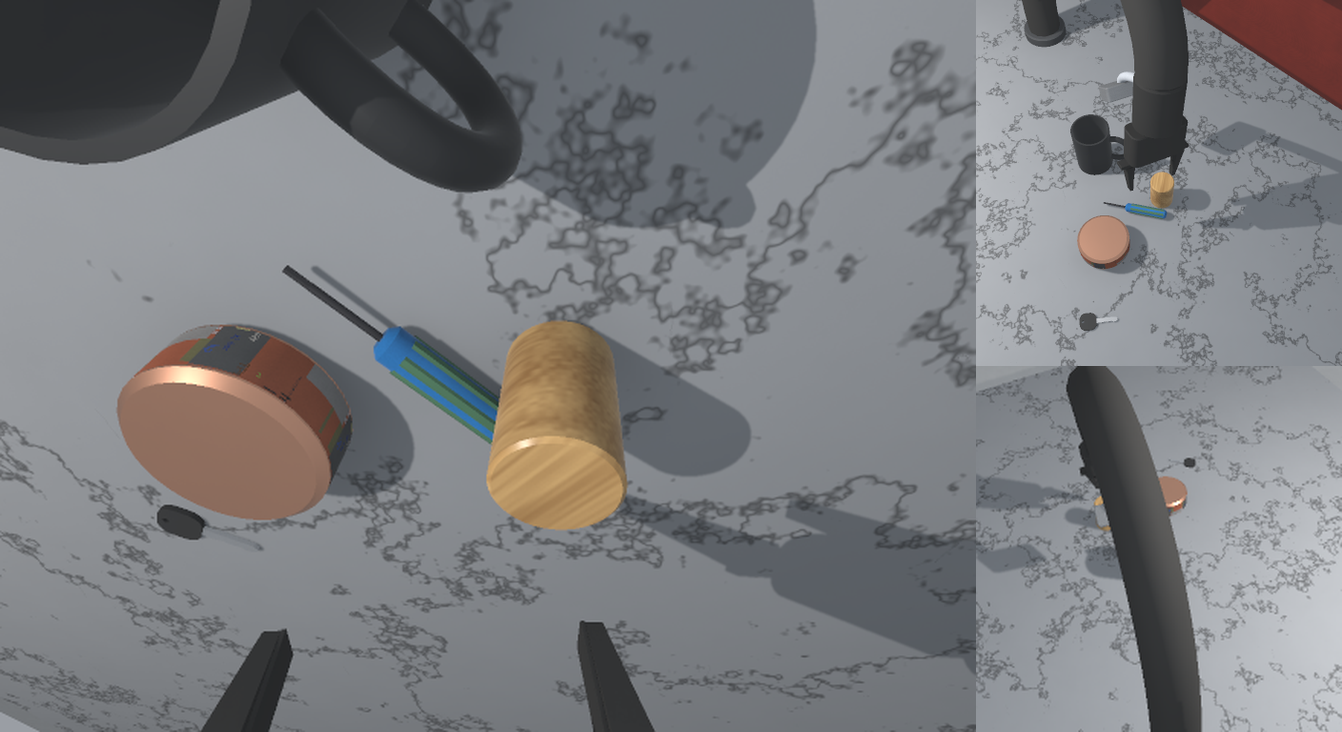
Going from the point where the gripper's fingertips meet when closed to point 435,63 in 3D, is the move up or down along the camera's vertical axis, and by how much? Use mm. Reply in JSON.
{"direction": "up", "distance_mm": 134}

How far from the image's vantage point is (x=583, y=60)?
13.4cm

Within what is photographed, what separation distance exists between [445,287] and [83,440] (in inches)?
8.66

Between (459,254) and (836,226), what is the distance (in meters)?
0.114

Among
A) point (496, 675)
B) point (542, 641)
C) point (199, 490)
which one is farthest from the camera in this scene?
point (496, 675)

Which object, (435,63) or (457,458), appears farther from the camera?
(457,458)

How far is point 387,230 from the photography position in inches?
6.71

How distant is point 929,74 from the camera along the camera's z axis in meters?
0.126

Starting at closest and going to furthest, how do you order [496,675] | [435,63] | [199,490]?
[435,63], [199,490], [496,675]

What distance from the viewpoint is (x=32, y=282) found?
0.204m

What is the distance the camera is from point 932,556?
232mm

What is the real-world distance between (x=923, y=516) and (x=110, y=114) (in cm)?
29.8

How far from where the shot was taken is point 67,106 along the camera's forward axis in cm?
7.5

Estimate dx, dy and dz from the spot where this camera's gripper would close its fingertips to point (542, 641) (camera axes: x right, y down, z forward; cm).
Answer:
(4.8, 11.1, 20.5)

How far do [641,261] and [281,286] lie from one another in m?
0.128

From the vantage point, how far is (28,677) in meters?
0.516

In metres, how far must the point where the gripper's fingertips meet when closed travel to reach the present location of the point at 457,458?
0.112

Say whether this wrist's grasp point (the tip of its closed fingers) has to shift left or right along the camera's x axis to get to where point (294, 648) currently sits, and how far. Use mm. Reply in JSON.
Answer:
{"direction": "left", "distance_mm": 133}

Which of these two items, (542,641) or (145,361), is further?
(542,641)

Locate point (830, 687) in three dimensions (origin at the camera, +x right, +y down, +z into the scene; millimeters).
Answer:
(212, 199, 316)

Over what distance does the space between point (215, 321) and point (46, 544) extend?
263 mm

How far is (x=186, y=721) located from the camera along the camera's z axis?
0.537 meters

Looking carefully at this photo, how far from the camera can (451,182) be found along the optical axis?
8.1cm

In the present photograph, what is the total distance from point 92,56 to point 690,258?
0.153 m

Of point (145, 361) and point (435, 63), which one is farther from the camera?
point (145, 361)

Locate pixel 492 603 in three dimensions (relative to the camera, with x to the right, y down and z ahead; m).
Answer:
(0.003, 0.143, 0.308)

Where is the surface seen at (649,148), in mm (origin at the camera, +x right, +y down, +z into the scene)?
(46, -62, 145)
